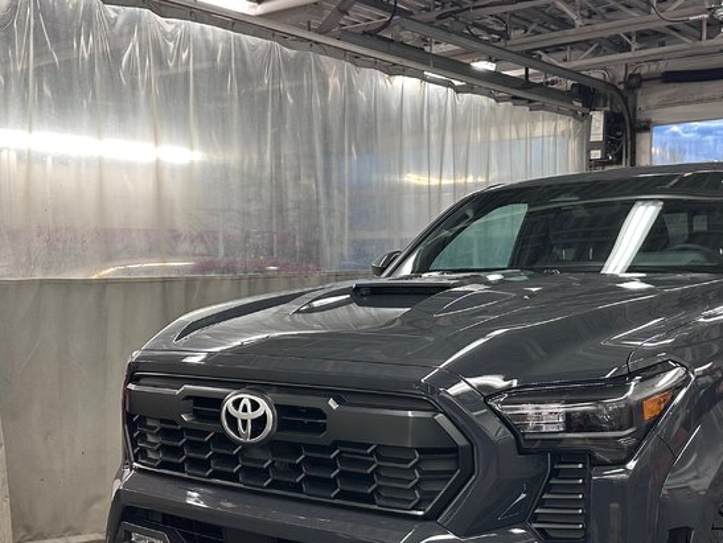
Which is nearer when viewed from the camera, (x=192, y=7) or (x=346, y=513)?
(x=346, y=513)

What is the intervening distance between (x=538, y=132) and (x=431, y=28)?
1.78 meters

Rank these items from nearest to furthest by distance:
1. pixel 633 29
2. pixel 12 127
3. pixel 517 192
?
pixel 517 192
pixel 12 127
pixel 633 29

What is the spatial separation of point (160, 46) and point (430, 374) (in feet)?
11.6

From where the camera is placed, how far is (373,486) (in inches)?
66.8

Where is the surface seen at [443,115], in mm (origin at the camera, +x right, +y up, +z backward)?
(645, 1206, -6727)

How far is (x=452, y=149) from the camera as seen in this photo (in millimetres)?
6816

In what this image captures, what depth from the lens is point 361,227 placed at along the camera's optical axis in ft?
19.5

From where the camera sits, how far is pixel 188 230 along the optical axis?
4807 mm

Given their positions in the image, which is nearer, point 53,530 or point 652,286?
point 652,286

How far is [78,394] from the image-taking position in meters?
4.31

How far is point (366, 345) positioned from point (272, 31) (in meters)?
3.75

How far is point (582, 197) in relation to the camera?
302cm

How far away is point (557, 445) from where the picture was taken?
5.24ft

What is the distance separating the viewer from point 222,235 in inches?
196

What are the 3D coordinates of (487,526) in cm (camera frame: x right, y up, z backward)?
(24, -48, -157)

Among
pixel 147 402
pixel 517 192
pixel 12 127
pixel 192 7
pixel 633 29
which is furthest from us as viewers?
pixel 633 29

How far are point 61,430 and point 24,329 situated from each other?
516 millimetres

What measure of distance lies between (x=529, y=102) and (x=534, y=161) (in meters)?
0.55

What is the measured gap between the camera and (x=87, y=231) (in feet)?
14.4

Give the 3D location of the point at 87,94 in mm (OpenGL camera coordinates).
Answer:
(-1316, 852, -4384)

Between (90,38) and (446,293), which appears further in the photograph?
(90,38)

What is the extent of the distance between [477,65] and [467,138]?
1.26 meters
